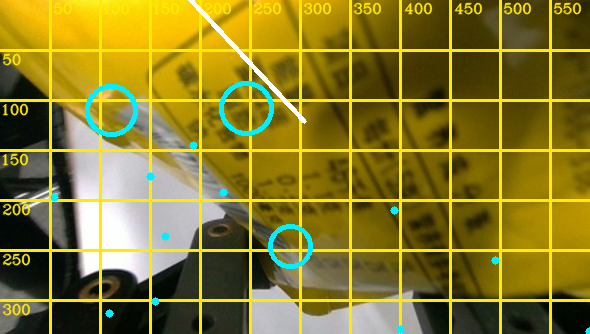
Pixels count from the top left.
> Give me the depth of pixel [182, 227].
Around 168 mm.
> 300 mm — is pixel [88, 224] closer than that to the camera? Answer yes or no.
Yes.
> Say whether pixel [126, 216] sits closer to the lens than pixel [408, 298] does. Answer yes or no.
No.
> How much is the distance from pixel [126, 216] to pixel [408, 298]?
Around 158 mm.
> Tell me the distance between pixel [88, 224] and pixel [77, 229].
Around 8 mm.
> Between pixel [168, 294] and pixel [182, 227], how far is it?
Around 99 mm.
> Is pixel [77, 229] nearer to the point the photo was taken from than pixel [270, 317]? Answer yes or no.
No.
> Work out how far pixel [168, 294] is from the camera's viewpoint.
Around 73 mm.
